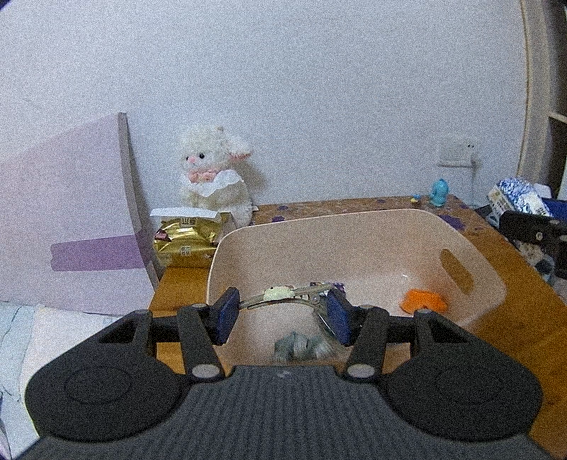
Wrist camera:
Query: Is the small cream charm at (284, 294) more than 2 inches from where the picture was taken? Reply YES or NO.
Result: YES
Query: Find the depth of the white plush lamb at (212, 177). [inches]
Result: about 19.3 inches
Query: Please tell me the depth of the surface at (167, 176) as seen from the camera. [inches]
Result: about 23.6 inches
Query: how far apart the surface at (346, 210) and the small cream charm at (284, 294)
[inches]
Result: about 19.6 inches
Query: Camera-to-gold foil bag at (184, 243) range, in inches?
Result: about 17.3 inches
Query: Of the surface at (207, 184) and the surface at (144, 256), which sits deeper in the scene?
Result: the surface at (144, 256)
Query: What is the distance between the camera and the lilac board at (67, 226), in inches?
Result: about 21.2 inches
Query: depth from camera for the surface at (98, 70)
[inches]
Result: about 17.1 inches
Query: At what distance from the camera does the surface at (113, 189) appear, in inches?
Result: about 20.4 inches
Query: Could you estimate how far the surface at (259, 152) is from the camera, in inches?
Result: about 23.3 inches
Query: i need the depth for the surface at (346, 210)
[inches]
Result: about 24.0 inches
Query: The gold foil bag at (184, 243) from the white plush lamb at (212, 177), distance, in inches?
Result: about 5.5 inches
